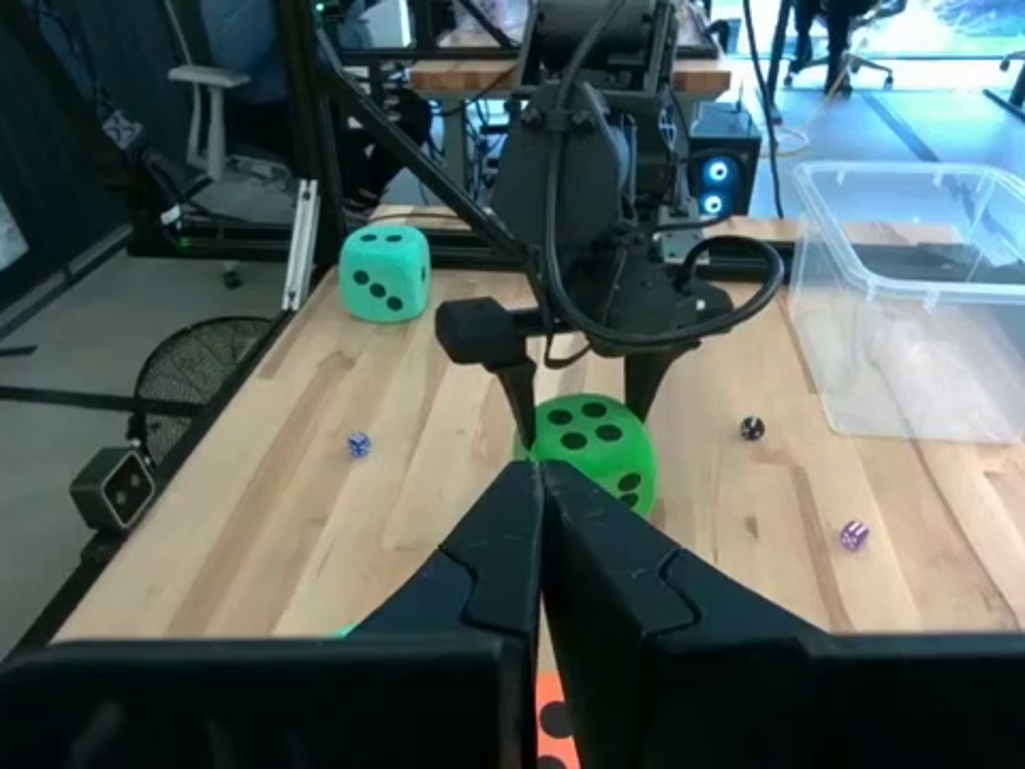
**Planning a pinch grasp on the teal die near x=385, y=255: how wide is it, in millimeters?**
approximately 90 mm

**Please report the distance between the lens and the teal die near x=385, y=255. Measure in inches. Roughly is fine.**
approximately 27 in

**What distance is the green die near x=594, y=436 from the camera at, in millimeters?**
approximately 451 mm

